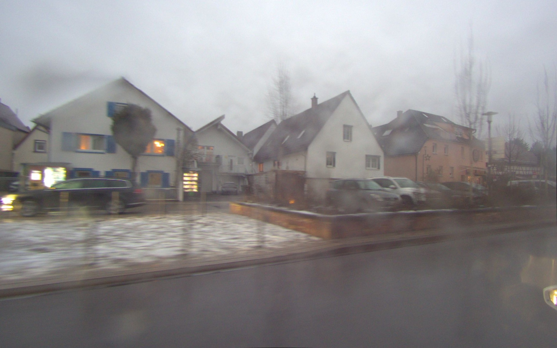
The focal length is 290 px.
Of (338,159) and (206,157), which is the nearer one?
(338,159)

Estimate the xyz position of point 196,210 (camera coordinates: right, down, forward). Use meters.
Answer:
(-3.46, 1.39, 11.80)

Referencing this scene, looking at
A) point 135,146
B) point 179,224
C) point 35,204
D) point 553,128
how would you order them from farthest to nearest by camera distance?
point 135,146 → point 553,128 → point 35,204 → point 179,224

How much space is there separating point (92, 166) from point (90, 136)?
1976 millimetres

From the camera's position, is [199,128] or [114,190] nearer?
[114,190]

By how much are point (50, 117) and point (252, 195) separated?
1523 centimetres

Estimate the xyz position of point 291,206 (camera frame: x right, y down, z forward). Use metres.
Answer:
(0.33, 0.86, 8.44)

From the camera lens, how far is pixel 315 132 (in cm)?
2448

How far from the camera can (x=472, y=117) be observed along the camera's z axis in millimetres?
10932

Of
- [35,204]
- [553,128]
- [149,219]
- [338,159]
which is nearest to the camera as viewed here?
[149,219]

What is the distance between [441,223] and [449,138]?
110 ft

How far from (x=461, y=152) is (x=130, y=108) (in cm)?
3939

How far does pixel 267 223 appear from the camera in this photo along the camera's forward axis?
8348 millimetres

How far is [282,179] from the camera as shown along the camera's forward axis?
9829 mm

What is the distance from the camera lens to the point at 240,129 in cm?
4670

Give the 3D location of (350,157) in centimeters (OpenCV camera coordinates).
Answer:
(639, -161, 2597)

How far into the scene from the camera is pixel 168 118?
67.0ft

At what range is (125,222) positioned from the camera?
8562 mm

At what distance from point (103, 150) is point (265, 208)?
15077 mm

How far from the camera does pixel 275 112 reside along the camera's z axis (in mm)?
11759

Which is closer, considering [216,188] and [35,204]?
[35,204]

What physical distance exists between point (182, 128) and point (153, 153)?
2734mm

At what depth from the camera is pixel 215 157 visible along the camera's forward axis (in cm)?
3530
